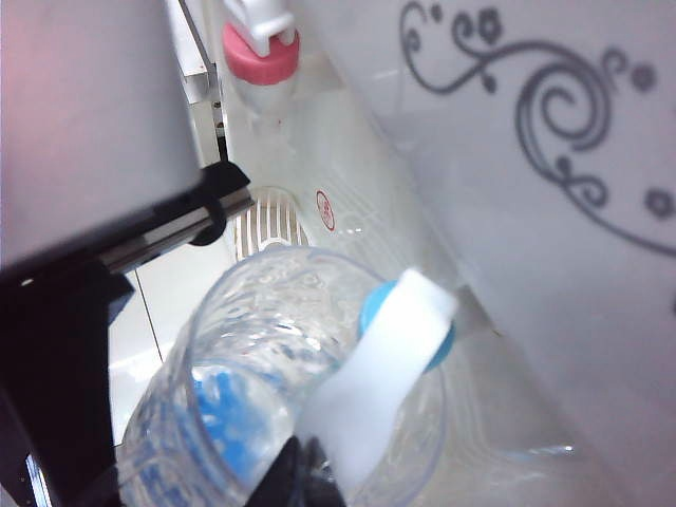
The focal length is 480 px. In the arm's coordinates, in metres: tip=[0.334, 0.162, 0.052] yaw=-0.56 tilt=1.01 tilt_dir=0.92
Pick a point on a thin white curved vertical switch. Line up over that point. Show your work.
Thin white curved vertical switch: pixel (370, 395)
Going straight down, the gripper lands at: (299, 438)
Offset right in the image ≈ 0.012 m
Offset up in the image ≈ 0.007 m
Image right, in the arm's axes = (cos(yaw), sin(yaw)) = (cos(-0.56), sin(-0.56)) = (0.847, -0.531)
Image up, in the arm's axes = (-sin(yaw), cos(yaw)) = (0.531, 0.847)
Move = offset right × image right + offset up × image up = 0.012 × (0.847, -0.531) + 0.007 × (0.531, 0.847) = (0.014, 0.000) m
Target = tip + move = (0.334, 0.162) + (0.014, 0.000) = (0.348, 0.162) m
Distance to move = √(0.014² + 0.000²) = 0.014 m
Lined up before moving (within 0.02 m)? 0.014 < 0.02, so yes
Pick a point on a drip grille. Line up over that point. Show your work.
Drip grille: pixel (264, 217)
Going straight down, the gripper lands at: (299, 438)
Offset right in the image ≈ -0.024 m
Offset up in the image ≈ 0.169 m
Image right, in the arm's axes = (cos(yaw), sin(yaw)) = (cos(-0.56), sin(-0.56)) = (0.847, -0.531)
Image up, in the arm's axes = (-sin(yaw), cos(yaw)) = (0.531, 0.847)
Move = offset right × image right + offset up × image up = -0.024 × (0.847, -0.531) + 0.169 × (0.531, 0.847) = (0.069, 0.156) m
Target = tip + move = (0.334, 0.162) + (0.069, 0.156) = (0.403, 0.318) m
Distance to move = √(0.069² + 0.156²) = 0.171 m
Lined up before moving (within 0.02 m)? 0.171 ≥ 0.02, so no
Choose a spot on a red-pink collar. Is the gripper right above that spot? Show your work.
Red-pink collar: pixel (262, 53)
Going straight down, the gripper lands at: (299, 438)
Offset right in the image ≈ -0.018 m
Offset up in the image ≈ 0.112 m
Image right, in the arm's axes = (cos(yaw), sin(yaw)) = (cos(-0.56), sin(-0.56)) = (0.847, -0.531)
Image up, in the arm's axes = (-sin(yaw), cos(yaw)) = (0.531, 0.847)
Move = offset right × image right + offset up × image up = -0.018 × (0.847, -0.531) + 0.112 × (0.531, 0.847) = (0.044, 0.104) m
Target = tip + move = (0.334, 0.162) + (0.044, 0.104) = (0.378, 0.266) m
Distance to move = √(0.044² + 0.104²) = 0.113 m
Lined up (within 0.02 m)? 0.113 ≥ 0.02, so no
